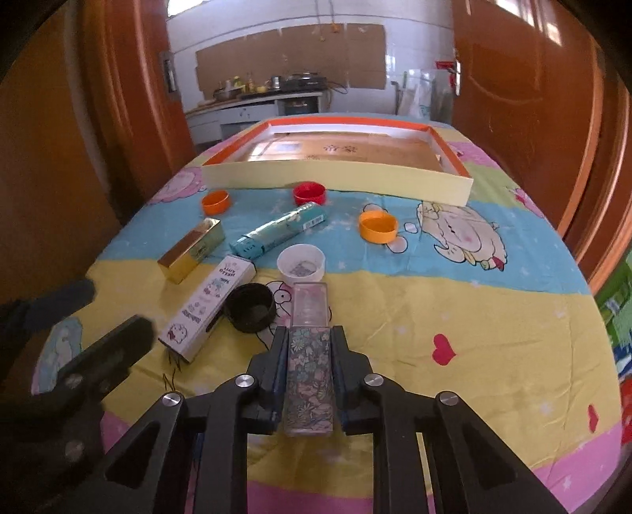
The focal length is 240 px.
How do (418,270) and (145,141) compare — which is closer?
(418,270)

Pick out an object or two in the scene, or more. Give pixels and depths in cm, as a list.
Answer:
- black round lid (250, 307): 14.2 cm
- bench (454, 308): 13.2 cm
- small white round cup (301, 264): 16.0 cm

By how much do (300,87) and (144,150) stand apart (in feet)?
5.104

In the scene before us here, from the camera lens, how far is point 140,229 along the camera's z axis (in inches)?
8.81

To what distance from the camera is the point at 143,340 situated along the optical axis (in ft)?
0.285

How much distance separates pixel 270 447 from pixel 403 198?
0.751ft

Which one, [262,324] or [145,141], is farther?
[145,141]

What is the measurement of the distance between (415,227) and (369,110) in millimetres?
2125

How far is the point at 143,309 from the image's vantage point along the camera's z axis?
147 mm

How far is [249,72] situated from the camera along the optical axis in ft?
5.386

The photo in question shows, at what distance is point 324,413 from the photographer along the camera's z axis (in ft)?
0.289

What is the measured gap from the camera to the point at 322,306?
0.124 meters

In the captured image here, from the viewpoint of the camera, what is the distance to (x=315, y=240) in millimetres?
184

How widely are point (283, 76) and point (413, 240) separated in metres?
2.296

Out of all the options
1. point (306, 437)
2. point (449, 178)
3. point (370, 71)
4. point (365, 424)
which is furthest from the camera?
point (370, 71)

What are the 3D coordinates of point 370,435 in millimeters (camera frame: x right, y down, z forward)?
(26, 74, 90)

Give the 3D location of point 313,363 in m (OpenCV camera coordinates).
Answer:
(0.001, 0.042, 0.104)

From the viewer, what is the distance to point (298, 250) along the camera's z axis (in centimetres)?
16.3
